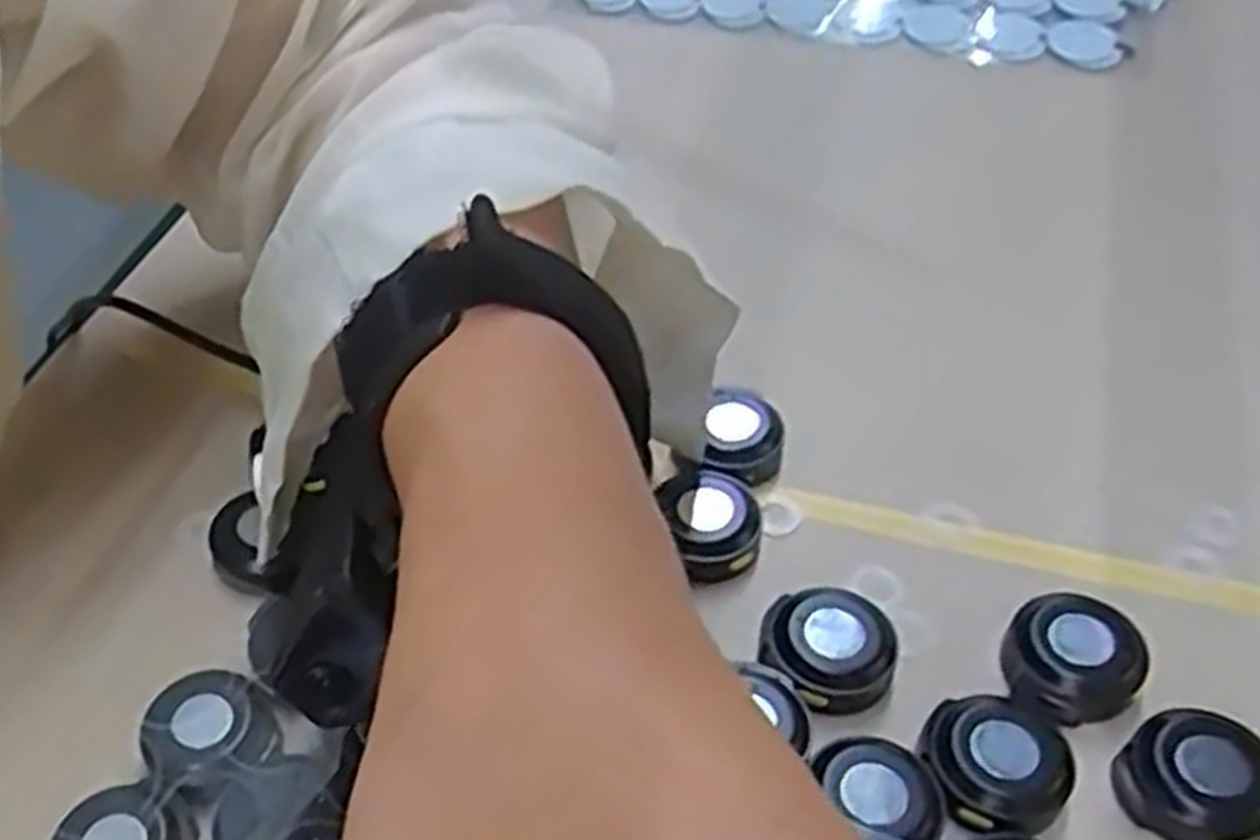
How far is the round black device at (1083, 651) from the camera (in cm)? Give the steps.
Edges: (999, 659), (1149, 659)
True span ≈ 3.4 cm
Span in pixels = 1149 − 999 = 150 px
Focal length ≈ 1150 px
Distance = focal length × true span / span in pixels = 1150 × 3.4 / 150 = 26.1 cm
